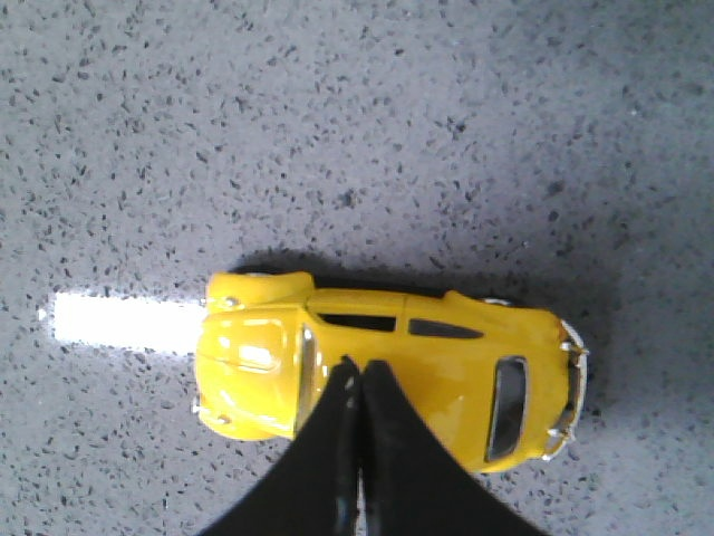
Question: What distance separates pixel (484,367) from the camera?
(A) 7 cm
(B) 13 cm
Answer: (B) 13 cm

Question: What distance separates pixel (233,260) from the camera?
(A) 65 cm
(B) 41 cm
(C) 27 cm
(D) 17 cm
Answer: (D) 17 cm

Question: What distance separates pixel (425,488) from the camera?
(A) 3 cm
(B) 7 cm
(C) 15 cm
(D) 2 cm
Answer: (B) 7 cm

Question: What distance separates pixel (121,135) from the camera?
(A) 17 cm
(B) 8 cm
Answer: (A) 17 cm

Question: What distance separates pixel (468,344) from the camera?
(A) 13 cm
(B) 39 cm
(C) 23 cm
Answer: (A) 13 cm

